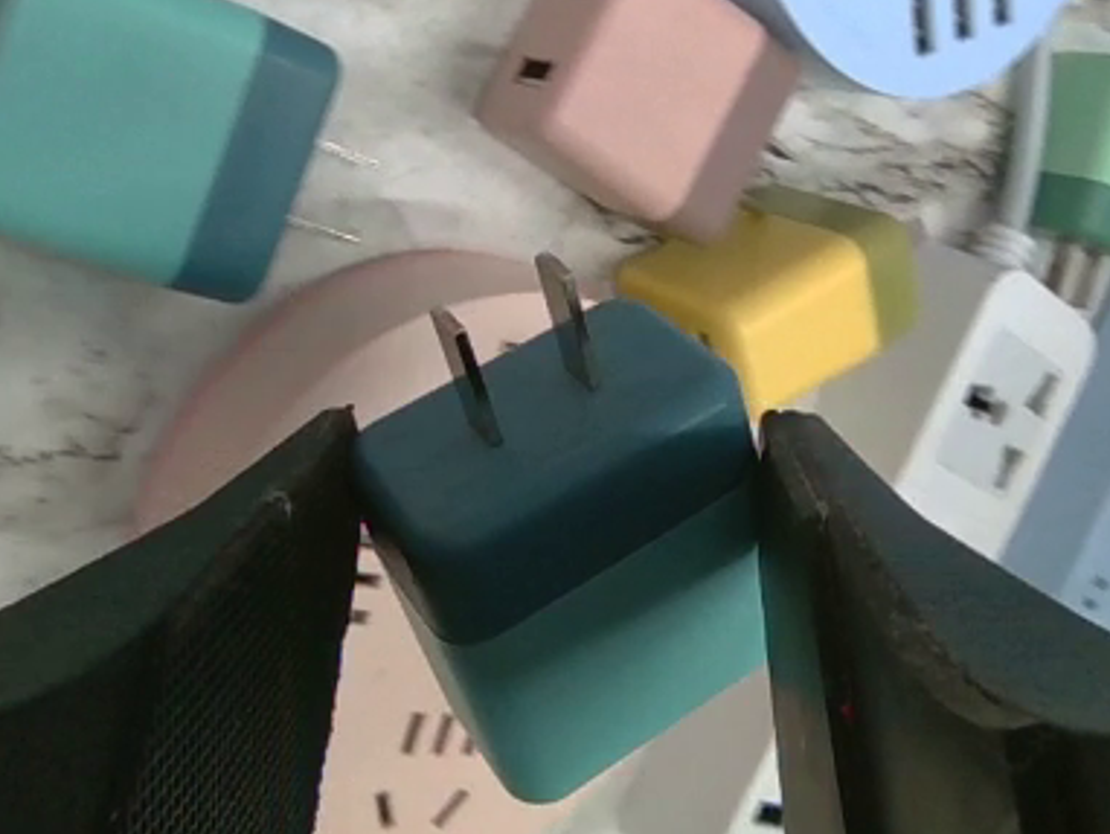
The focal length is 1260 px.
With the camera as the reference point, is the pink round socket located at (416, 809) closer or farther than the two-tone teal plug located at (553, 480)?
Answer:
Farther
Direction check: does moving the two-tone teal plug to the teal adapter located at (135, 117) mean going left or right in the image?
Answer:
Left
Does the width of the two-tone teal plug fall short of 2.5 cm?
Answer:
No
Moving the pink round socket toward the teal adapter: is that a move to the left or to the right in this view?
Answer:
Left
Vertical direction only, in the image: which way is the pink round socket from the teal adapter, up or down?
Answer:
Down
